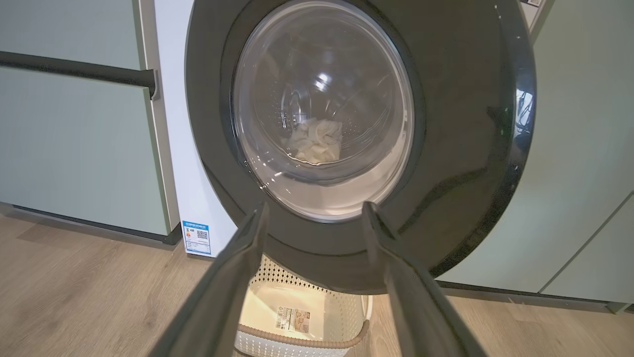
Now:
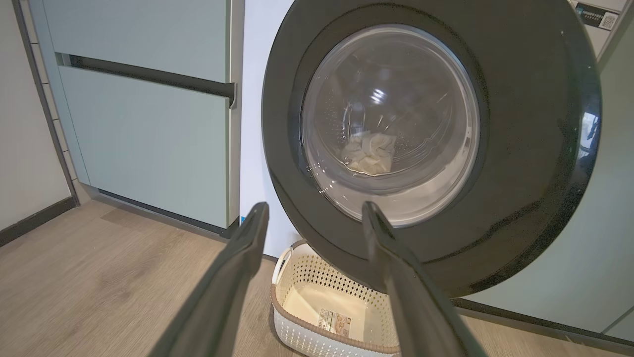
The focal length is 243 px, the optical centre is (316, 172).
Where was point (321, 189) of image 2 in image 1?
[262, 185]
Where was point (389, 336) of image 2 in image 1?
[348, 325]
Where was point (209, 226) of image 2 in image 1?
[147, 234]
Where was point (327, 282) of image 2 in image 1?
[283, 279]
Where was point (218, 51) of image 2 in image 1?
[127, 32]
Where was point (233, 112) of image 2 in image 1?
[155, 104]
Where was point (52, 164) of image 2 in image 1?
out of view
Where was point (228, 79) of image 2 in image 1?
[143, 65]
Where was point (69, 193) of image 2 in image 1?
out of view
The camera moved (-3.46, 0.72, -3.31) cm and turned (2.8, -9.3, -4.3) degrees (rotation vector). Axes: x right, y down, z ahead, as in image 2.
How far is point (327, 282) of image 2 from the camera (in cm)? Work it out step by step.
In image 1: (283, 279)
Lens distortion: small
With the camera's turn undone = (283, 279) rotated by (-2.8, 9.3, 4.3) degrees = (314, 291)
Disparity in x = 314 - 327 = -13 px
Pixels from centre = 314 - 316 = -2 px
Depth = (focal length · move right - pixels from centre · move ahead) / disparity = (243 · (-3.46) - (-2) · (-3.31)) / (-13) = (-840.78 - 6.62) / (-13) = -847.4 / (-13) = 65.2 cm
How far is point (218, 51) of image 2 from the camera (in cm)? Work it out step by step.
In image 1: (127, 32)
Lens distortion: too large to triangulate
Depth by eye ≈ 48.5 cm
